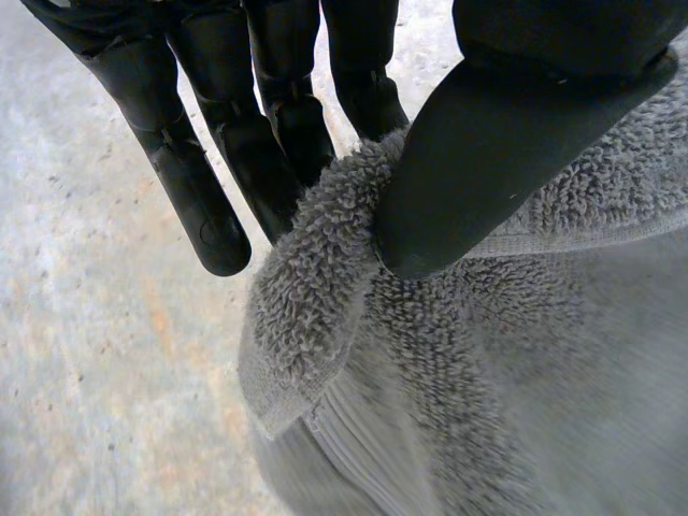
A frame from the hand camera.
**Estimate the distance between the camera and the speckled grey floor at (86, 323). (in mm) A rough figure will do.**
540

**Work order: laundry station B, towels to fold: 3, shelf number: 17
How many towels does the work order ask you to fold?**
The work order asks for 3 towels to be folded.

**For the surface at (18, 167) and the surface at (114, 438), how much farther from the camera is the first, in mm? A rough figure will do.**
94

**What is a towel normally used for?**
Drying things off.

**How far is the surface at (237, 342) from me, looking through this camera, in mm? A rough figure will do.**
551

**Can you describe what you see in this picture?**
My black robotic fingers are gripping a grey terry-cloth towel above a pale, mottled surface.

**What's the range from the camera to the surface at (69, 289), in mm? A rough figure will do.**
551

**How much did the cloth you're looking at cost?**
I can't tell its price from a photo.

